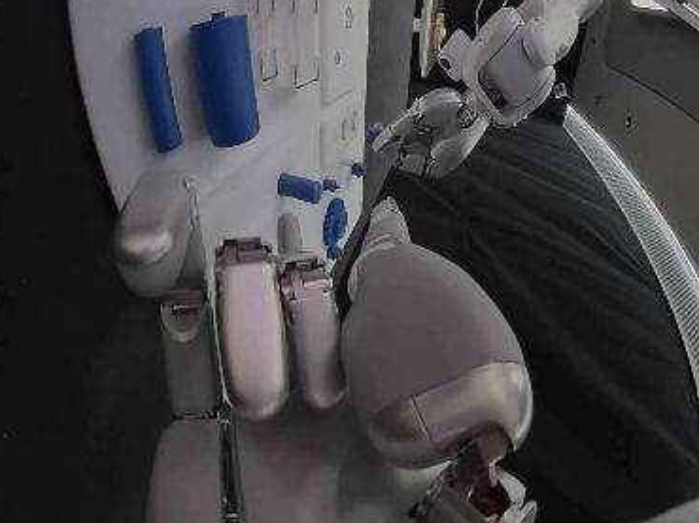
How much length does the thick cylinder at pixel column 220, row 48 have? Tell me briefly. I'd guess 5.8 cm.
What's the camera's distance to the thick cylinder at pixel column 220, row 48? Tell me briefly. It's about 10.6 cm away.
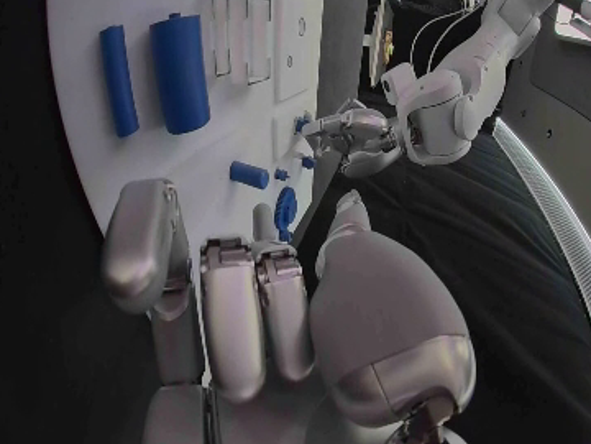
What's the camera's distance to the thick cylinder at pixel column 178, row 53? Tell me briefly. It's about 9.7 cm away.
